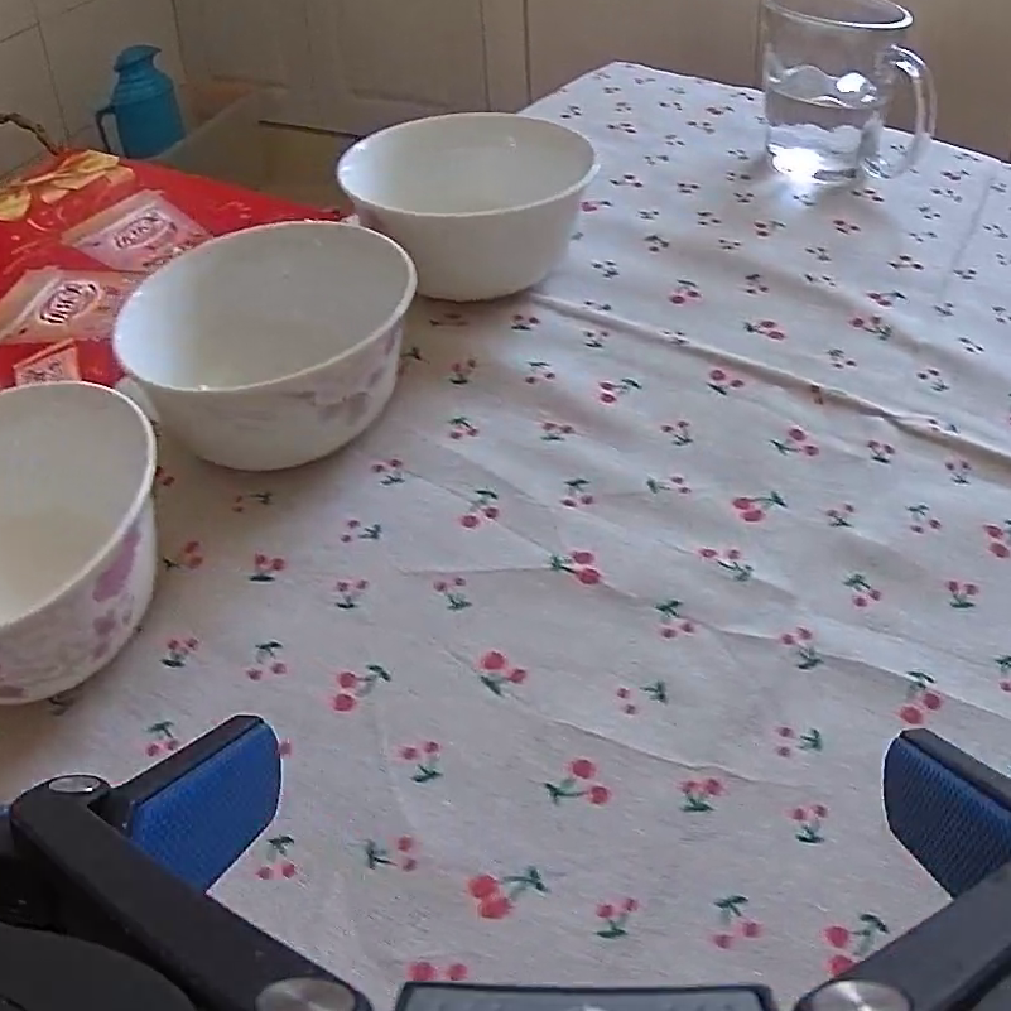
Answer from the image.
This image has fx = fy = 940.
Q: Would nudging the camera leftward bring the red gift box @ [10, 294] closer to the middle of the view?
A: yes
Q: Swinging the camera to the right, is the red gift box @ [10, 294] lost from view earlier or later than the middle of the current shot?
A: earlier
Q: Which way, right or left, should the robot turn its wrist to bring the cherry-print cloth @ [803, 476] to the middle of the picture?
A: right
